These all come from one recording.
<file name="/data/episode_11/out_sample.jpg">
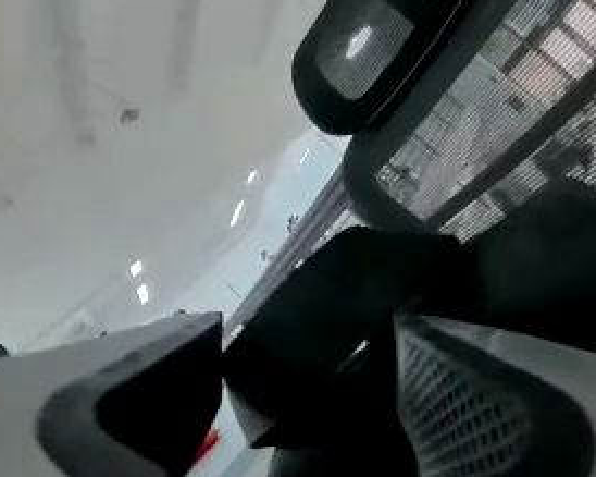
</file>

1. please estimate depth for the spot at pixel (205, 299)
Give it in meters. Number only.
6.20
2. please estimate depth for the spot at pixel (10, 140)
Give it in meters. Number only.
2.34
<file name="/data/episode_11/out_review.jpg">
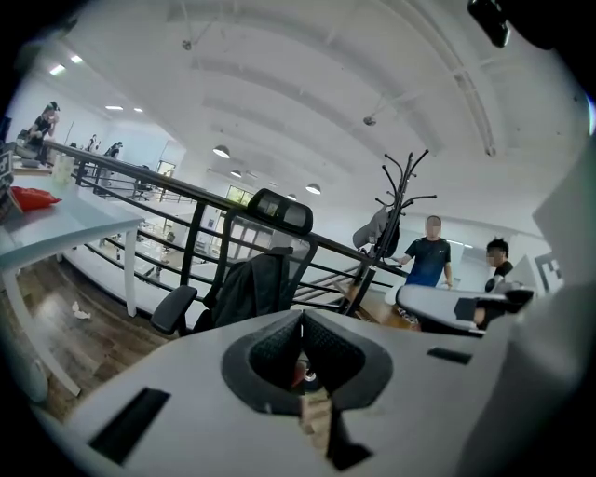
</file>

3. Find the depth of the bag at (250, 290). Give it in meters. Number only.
0.39
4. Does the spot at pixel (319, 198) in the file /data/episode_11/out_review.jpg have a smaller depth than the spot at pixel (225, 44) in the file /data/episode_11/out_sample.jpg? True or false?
false
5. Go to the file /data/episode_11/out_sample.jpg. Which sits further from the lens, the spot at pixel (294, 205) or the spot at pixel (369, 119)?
spot at pixel (294, 205)
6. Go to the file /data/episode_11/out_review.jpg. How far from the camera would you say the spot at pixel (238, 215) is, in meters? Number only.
0.70
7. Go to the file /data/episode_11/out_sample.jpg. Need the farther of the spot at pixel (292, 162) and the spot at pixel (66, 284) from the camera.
spot at pixel (292, 162)
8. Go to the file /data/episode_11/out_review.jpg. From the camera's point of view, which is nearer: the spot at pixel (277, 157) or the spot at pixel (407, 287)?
spot at pixel (407, 287)
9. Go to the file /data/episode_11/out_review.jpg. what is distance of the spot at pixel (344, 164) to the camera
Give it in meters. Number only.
4.17
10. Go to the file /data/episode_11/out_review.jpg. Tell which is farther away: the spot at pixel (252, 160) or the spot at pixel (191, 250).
spot at pixel (252, 160)
